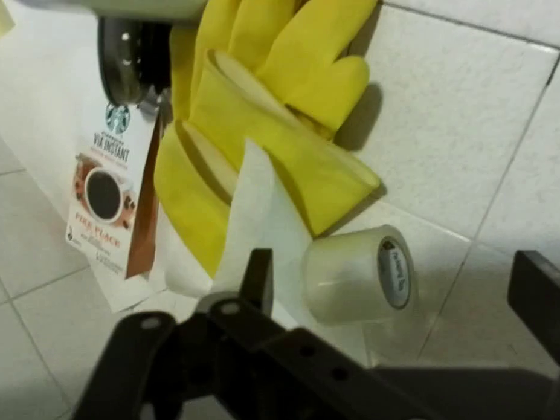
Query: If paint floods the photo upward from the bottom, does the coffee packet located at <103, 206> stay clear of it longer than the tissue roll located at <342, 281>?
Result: yes
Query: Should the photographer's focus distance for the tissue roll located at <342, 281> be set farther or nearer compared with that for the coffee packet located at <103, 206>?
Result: nearer
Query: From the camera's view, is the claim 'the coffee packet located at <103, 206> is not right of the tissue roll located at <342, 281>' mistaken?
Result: no
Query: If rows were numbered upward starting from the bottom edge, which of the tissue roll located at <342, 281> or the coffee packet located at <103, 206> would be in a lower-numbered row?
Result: the tissue roll
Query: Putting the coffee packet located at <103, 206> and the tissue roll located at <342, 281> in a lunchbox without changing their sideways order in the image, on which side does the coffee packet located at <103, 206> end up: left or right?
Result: left
